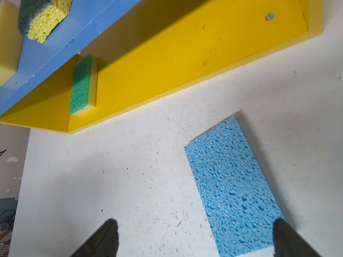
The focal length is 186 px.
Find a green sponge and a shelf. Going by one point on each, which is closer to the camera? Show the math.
Green sponge: pixel (82, 88), depth ≈ 38.5 cm
Shelf: pixel (189, 45), depth ≈ 26.8 cm
Compare the depths: 26.8 < 38.5
Closer to the camera: shelf
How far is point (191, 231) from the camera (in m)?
0.223
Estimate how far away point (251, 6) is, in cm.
22.4
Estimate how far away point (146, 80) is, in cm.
30.6
